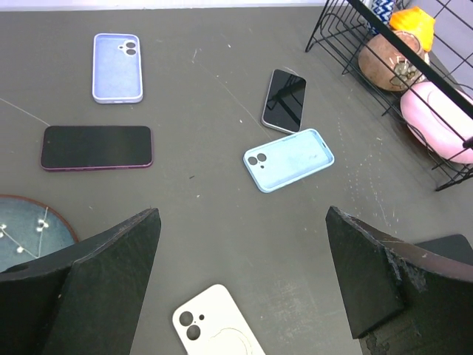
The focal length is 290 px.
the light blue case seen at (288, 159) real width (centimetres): 7.8
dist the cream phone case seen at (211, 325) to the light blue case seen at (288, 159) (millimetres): 277
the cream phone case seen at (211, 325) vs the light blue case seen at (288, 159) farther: light blue case
